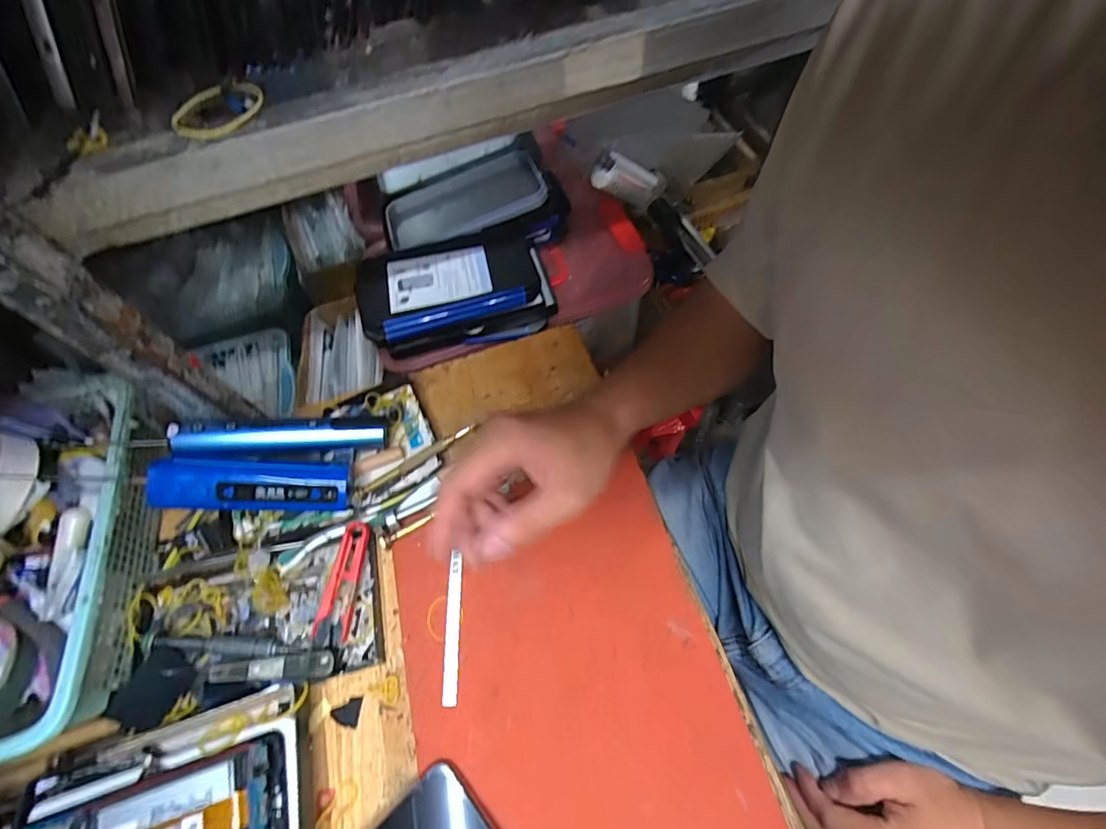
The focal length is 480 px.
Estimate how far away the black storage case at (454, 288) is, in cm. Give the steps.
Edge pixels: (358, 312), (543, 268)
True span across the view ~ 19.5 cm
Span in the image = sqrt((543 - 358)**2 + (312 - 268)**2) = 190 px
Distance = focal length * true span / span in the image = 480 * 19.5 / 190 = 49.3 cm
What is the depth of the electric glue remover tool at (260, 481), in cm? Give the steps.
Edge pixels: (145, 482), (350, 490)
True span across the view ~ 15.6 cm
Span in the image = sqrt((350 - 145)**2 + (490 - 482)**2) = 205 px
Distance = focal length * true span / span in the image = 480 * 15.6 / 205 = 36.5 cm
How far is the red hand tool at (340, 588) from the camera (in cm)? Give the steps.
Edge pixels: (355, 521), (330, 627)
True span across the view ~ 8.1 cm
Span in the image = sqrt((355 - 330)**2 + (627 - 521)**2) = 109 px
Distance = focal length * true span / span in the image = 480 * 8.1 / 109 = 35.7 cm
